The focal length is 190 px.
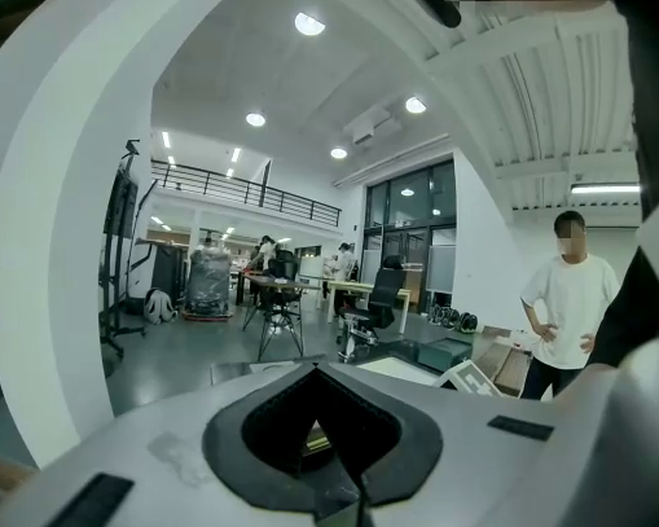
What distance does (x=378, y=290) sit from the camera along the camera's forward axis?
2.324m

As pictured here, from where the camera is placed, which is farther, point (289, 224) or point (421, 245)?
point (289, 224)

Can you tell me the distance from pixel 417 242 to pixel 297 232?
3.708 m

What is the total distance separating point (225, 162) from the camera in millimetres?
6098

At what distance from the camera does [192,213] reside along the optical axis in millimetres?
4443

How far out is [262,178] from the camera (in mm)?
6331

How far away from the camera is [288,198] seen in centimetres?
617.9

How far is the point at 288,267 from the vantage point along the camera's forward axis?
2869 mm

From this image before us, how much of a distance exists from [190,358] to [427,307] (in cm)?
511.8

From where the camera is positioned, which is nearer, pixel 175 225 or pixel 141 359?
pixel 141 359

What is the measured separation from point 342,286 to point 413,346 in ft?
7.413

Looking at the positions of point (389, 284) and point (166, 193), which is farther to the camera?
point (166, 193)

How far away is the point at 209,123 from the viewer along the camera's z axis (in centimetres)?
436.4

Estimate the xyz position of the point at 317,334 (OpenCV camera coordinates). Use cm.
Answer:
(-14.7, 95.2, 251.5)

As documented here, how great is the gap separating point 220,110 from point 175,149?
250.6cm

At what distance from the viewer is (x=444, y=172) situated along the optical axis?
4770 millimetres

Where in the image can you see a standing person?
(567, 307)

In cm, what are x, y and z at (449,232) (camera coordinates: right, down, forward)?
(308.8, -80.1, 464.3)
